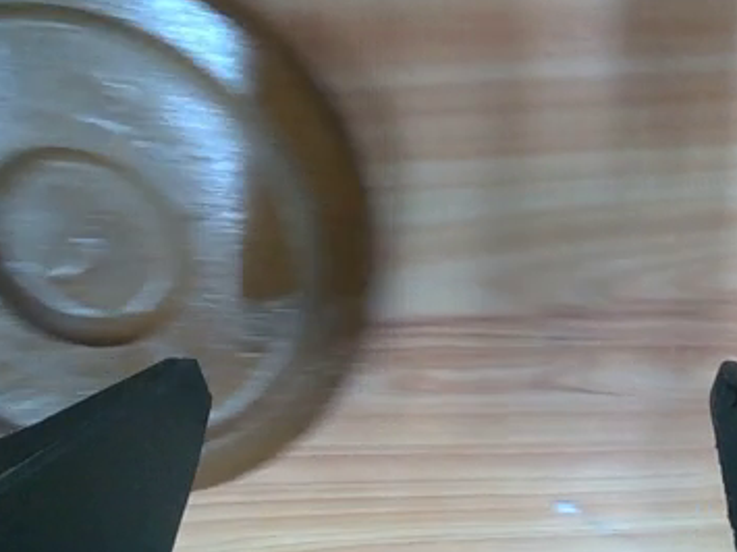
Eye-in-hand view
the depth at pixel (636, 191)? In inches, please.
6.3in.
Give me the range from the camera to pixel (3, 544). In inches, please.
3.8in.
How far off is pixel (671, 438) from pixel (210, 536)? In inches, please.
4.2in.
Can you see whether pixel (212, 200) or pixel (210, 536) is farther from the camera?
Pixel (210, 536).
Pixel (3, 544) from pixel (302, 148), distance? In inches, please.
3.5in.
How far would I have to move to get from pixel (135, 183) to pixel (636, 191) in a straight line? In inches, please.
3.7in.
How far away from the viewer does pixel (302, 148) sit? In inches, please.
6.5in.
